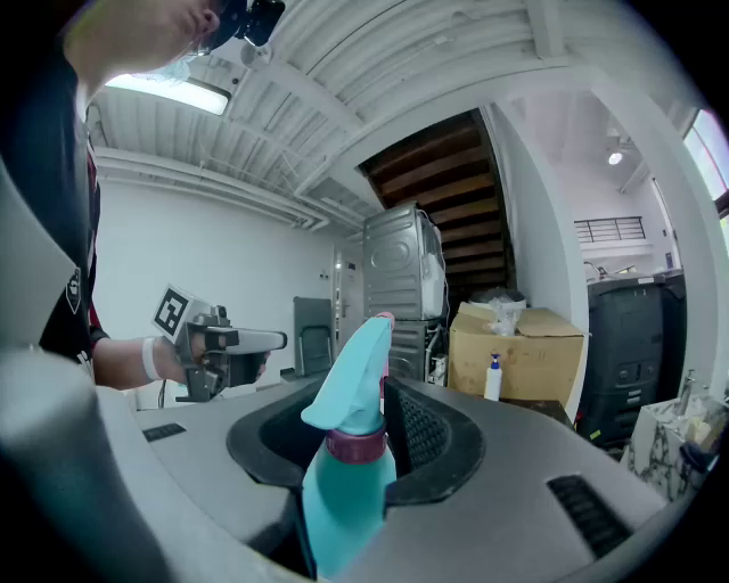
From the look of it, the surface at x=486, y=169 is 1.3m from the camera.
The distance from the camera to the surface at x=330, y=347 comes out to 2.5m.
A straight line from the surface at x=330, y=347 to the surface at x=265, y=198 would be 2.2m long.
Between the surface at x=255, y=241 and the surface at x=353, y=306, the distance is 1.9m.
Of the two, the surface at x=255, y=241 and the surface at x=398, y=237, the one nearest the camera is the surface at x=398, y=237.
Ranking the surface at x=353, y=306 and the surface at x=271, y=314 by depth, the farther comes out as the surface at x=353, y=306.
The surface at x=265, y=198 lies at roughly 1.8m from the camera.
